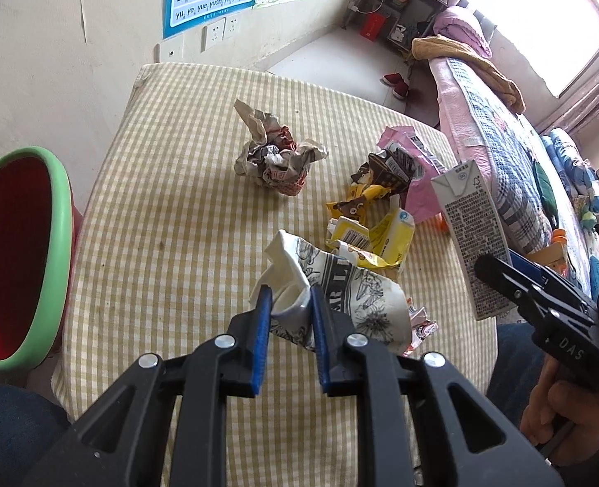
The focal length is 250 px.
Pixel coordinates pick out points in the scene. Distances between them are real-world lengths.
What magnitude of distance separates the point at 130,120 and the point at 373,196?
288 mm

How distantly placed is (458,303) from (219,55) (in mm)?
893

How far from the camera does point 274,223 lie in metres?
0.240

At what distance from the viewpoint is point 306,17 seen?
37.29 inches

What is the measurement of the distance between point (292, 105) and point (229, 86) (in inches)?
3.61

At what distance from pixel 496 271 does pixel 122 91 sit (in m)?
0.663

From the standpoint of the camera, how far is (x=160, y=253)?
0.194 metres

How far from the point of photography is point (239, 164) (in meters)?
0.215

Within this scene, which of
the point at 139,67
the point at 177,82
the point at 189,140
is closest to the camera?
the point at 189,140

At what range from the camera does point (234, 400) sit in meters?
0.174

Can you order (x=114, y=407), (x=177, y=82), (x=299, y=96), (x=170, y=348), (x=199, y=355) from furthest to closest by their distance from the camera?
1. (x=299, y=96)
2. (x=177, y=82)
3. (x=170, y=348)
4. (x=199, y=355)
5. (x=114, y=407)

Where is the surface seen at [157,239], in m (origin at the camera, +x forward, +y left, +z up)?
(0.197, 0.123, 0.002)

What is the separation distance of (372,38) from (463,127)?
185.8 centimetres

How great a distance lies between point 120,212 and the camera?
0.192m

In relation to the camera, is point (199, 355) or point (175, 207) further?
point (175, 207)

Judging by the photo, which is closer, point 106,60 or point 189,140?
point 189,140

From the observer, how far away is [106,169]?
19.6 centimetres

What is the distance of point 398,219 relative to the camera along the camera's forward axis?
0.767ft

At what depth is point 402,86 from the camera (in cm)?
126.7

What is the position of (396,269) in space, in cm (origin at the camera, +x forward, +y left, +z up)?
(22.3, -8.9, -2.5)

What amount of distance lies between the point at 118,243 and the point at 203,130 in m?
0.153

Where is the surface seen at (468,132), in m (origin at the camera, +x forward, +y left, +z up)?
(0.490, -0.428, 0.271)

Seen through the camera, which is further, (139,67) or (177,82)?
(139,67)
